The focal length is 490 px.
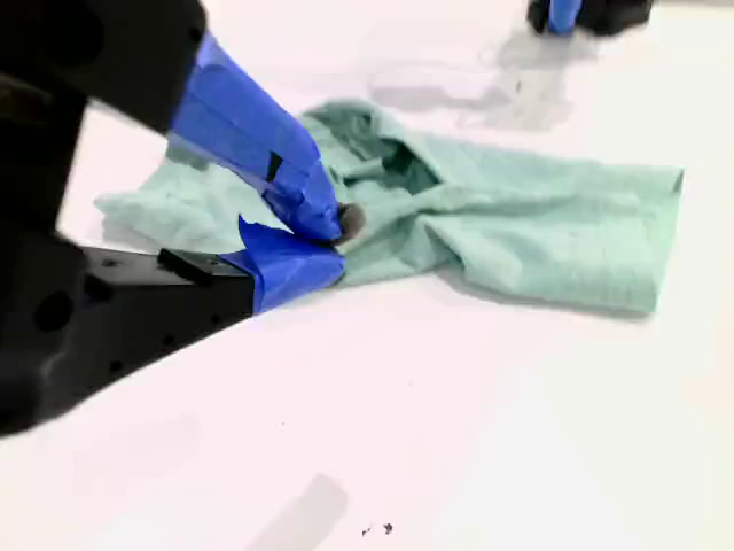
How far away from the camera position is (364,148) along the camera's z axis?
24.5 cm

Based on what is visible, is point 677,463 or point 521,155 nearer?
point 677,463

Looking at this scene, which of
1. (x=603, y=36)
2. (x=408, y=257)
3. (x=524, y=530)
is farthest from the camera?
(x=603, y=36)

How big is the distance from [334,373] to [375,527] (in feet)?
0.190

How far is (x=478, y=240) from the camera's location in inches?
7.93

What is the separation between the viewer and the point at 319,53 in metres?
0.347

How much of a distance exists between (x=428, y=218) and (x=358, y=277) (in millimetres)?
41

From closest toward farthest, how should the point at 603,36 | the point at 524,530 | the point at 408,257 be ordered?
the point at 524,530
the point at 408,257
the point at 603,36

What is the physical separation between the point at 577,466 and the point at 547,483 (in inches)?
0.44

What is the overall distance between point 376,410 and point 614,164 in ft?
0.509

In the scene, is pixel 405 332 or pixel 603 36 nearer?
pixel 405 332

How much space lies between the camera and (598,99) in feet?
0.892

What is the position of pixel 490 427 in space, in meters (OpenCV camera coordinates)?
(0.033, 0.060, 0.166)

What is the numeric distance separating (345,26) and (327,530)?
35.5 cm

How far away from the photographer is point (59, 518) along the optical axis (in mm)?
166

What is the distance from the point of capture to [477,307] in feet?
0.651

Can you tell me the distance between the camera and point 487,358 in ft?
0.601

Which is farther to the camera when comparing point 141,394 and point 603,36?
point 603,36

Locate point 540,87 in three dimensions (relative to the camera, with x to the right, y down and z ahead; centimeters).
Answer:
(8.5, -11.2, 28.6)

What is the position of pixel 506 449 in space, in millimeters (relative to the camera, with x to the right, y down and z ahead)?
(37, 65, 161)

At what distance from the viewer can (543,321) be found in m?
0.190

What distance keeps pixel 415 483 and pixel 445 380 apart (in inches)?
1.53

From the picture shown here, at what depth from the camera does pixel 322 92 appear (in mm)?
312
